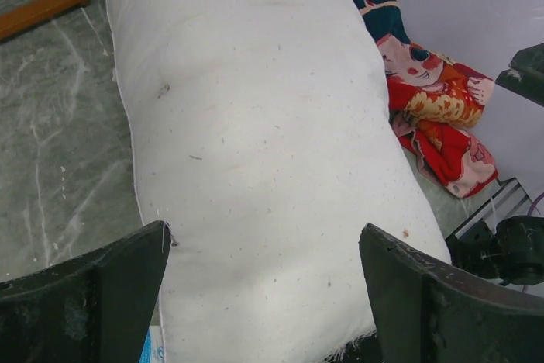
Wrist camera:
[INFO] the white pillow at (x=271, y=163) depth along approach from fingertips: 0.10m
